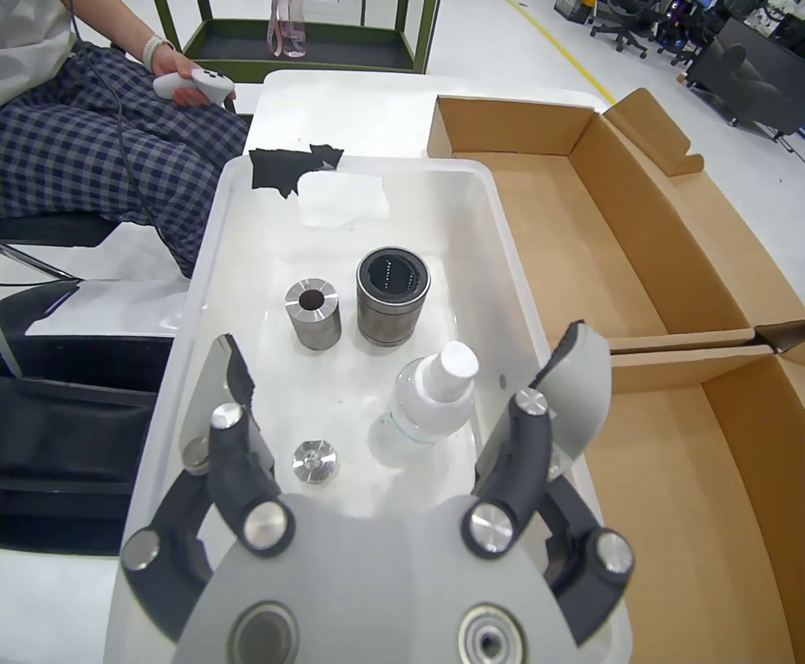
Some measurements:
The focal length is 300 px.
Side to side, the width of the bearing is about 1.8 in.
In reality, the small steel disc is 1.0 in wide.
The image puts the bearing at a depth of 7.8 in.
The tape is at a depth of 8.7 in.
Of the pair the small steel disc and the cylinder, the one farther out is the cylinder.
